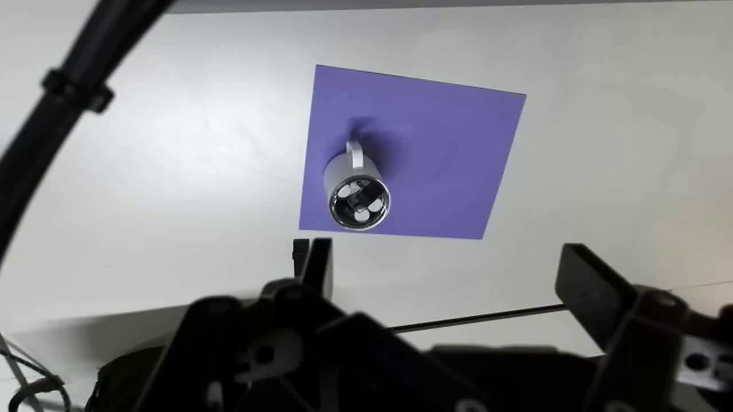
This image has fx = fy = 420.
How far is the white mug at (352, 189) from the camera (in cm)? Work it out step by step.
Physical size ≈ 11.6 cm
Endpoints: (336, 156), (372, 227)
Size in pixels = sqrt((372 - 336)^2 + (227 - 156)^2) = 80 px
Depth = focal length * physical size / size in pixels = 420 * 11.6 / 80 = 60.9 cm
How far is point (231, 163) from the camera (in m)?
0.612
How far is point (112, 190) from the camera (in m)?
0.599
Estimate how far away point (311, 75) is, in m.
0.577
